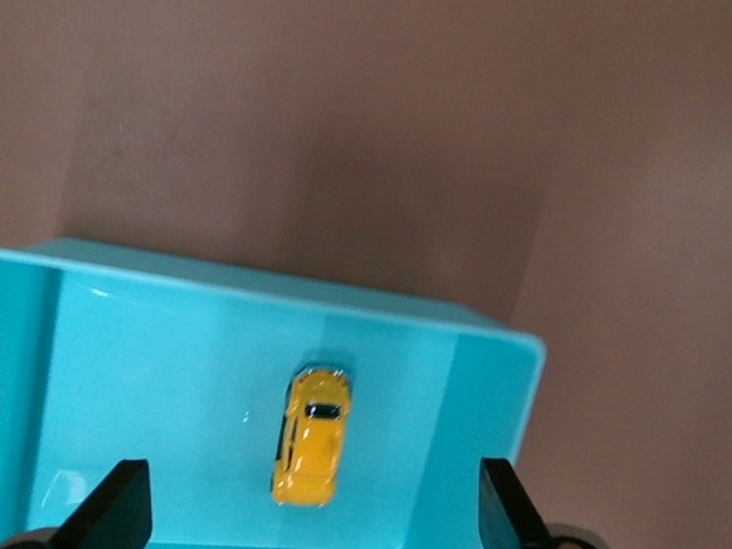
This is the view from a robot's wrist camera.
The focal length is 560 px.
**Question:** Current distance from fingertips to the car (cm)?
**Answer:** 23.2 cm

